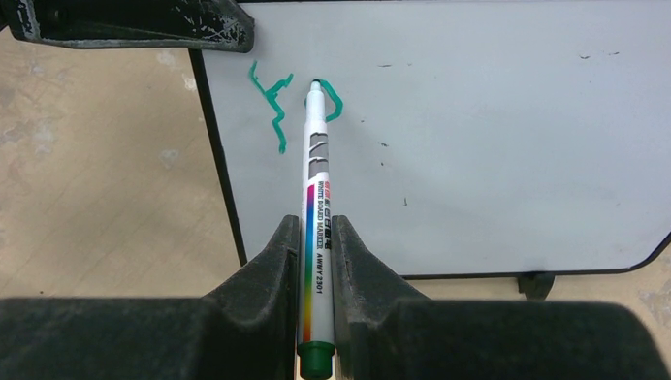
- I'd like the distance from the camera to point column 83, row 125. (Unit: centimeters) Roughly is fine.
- About 35 cm from the camera.
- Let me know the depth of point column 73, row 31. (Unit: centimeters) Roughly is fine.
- Point column 73, row 31 sits about 16 cm away.
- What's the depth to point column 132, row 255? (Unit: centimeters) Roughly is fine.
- 33 cm or so.
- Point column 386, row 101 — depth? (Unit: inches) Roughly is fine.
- 8 in.
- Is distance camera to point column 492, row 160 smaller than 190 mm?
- no
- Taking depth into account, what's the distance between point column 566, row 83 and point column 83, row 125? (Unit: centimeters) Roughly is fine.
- About 36 cm, straight-line.
